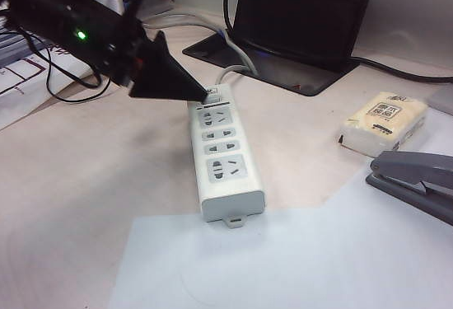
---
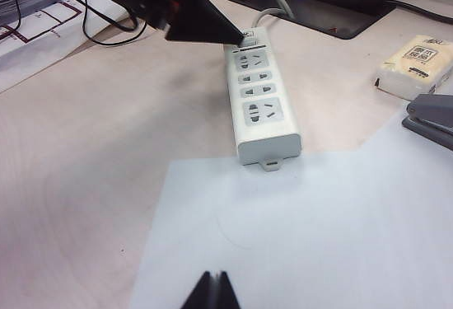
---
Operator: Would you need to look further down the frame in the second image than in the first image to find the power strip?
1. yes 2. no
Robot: 2. no
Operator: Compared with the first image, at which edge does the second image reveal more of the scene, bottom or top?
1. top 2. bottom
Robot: 2. bottom
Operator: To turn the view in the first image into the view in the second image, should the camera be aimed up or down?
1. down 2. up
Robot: 1. down
